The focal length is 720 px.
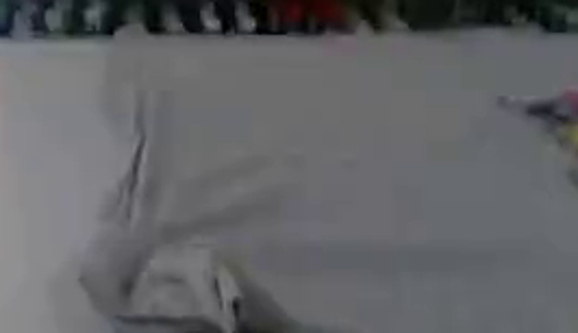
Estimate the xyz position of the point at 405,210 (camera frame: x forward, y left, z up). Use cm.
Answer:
(37.0, -5.6, -2.2)

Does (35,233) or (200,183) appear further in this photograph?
(200,183)

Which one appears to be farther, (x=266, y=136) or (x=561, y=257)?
(x=266, y=136)

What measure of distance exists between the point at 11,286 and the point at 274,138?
0.192m

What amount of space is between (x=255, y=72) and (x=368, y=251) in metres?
0.226

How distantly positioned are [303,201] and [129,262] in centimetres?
10.3

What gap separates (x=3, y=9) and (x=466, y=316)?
4.338ft

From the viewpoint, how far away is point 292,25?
1366 millimetres

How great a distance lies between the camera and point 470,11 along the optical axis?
1312mm

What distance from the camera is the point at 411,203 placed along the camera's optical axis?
377 mm

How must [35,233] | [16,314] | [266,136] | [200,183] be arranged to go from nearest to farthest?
[16,314] < [35,233] < [200,183] < [266,136]

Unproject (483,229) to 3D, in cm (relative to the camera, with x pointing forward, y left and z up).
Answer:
(36.0, -9.1, -3.0)

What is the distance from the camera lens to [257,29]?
4.557 feet

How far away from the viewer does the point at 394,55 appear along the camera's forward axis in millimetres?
575

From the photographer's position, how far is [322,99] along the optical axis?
0.487 meters

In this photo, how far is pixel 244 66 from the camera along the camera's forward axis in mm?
527

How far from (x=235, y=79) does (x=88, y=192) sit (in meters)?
0.179

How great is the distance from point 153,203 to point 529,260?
176mm

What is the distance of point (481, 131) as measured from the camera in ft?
1.516

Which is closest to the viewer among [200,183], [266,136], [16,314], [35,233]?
[16,314]

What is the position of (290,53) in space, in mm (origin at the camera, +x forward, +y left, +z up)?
(558, 1, 87)

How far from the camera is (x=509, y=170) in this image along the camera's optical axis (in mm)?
421

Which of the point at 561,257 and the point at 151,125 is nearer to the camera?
the point at 561,257
